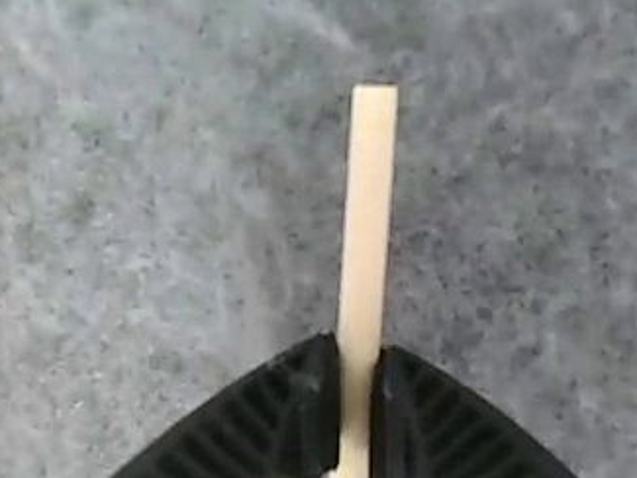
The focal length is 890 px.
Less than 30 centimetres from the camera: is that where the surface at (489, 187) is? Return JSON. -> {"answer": true}
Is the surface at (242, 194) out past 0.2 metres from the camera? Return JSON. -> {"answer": false}
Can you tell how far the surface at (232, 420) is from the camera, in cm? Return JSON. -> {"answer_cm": 10.7}
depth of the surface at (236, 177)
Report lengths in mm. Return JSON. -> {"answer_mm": 134}
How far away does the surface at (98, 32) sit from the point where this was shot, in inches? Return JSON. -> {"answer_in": 5.3}
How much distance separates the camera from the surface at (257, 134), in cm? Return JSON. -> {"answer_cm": 13.2}
